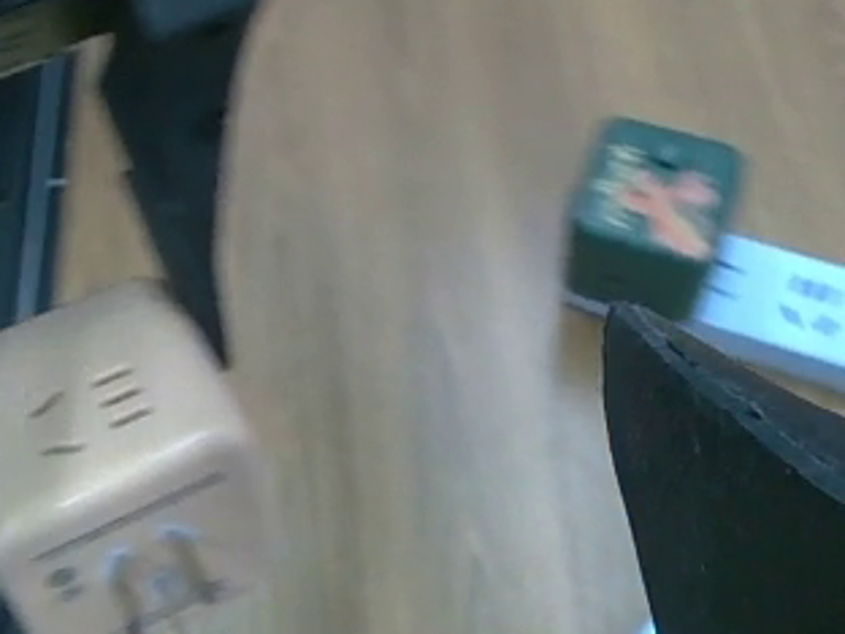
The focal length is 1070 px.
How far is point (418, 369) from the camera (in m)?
0.47
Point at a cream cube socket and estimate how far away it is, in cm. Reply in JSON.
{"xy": [123, 505], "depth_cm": 21.1}
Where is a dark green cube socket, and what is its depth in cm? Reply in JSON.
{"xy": [659, 193], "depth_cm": 40.0}
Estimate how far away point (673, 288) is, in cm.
40.6
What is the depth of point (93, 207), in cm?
53.7
